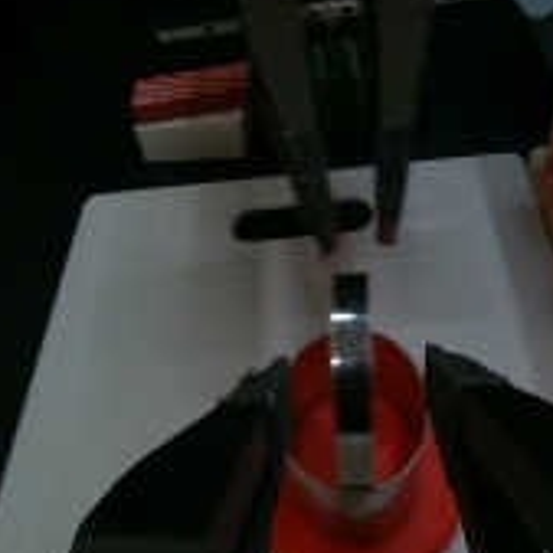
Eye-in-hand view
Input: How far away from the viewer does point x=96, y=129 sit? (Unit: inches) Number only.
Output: 15.4
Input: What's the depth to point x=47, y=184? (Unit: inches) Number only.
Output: 14.3
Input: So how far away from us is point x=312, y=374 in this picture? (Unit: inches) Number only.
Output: 9.2
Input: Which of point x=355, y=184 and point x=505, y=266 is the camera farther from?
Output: point x=355, y=184
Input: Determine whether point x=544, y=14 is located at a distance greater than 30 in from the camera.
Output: no
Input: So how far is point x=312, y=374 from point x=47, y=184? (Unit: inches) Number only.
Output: 9.0
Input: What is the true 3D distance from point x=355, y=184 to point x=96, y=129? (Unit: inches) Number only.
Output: 7.7
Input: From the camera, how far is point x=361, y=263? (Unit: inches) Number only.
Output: 11.3
